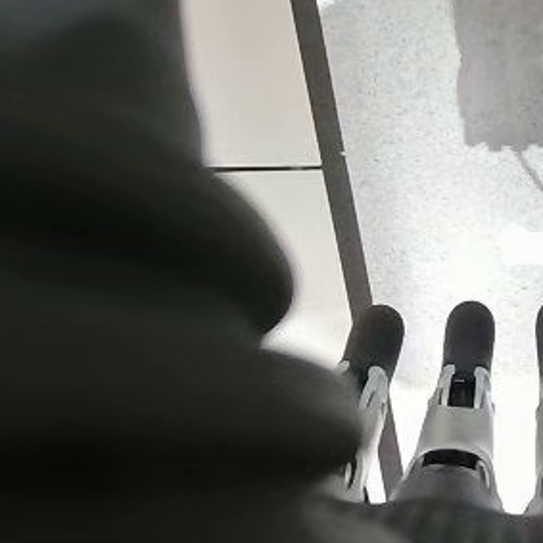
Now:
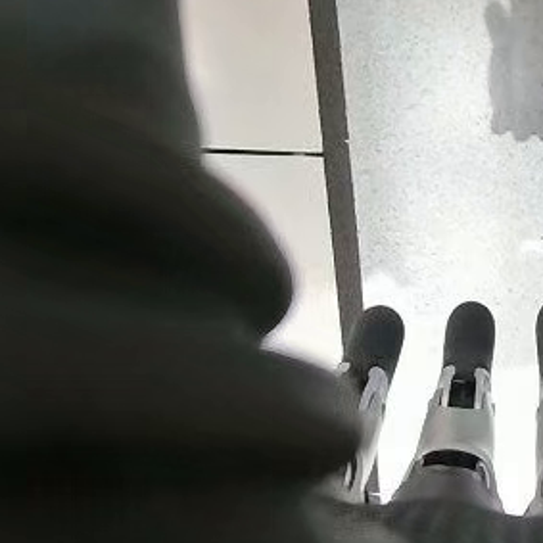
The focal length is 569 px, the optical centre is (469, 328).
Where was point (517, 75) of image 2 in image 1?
[510, 68]
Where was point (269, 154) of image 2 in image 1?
[269, 170]
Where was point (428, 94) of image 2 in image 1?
[422, 97]
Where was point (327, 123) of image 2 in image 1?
[322, 136]
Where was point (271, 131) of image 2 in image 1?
[270, 147]
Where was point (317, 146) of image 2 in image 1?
[315, 159]
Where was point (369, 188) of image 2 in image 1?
[372, 199]
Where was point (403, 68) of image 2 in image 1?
[394, 72]
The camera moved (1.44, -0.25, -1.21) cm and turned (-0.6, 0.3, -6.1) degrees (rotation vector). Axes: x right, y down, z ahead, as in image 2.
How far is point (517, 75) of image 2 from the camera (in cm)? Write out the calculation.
Match in image 1: (510, 68)
Lens distortion: small
Corrected for the turn = (510, 68) rotated by (0.6, -0.3, 6.1) degrees = (535, 67)
Parallax in x = 535 − 517 = 18 px
Pixels from centre = 535 − 469 = 66 px
Depth = (focal length × move right − pixels from centre × move ahead) / parallax = (569 × 1.44 − 66 × (-1.21)) / 18 = (819.36 − (-79.86)) / 18 = 899.22 / 18 = 50.0 cm
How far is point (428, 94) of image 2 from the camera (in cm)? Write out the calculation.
Match in image 1: (422, 97)
Lens distortion: small
Corrected for the turn = (422, 97) rotated by (0.6, -0.3, 6.1) degrees = (444, 86)
Parallax in x = 444 − 428 = 16 px
Pixels from centre = 444 − 469 = -25 px
Depth = (focal length × move right − pixels from centre × move ahead) / parallax = (569 × 1.44 − (-25) × (-1.21)) / 16 = (819.36 − 30.25) / 16 = 789.11 / 16 = 49.3 cm
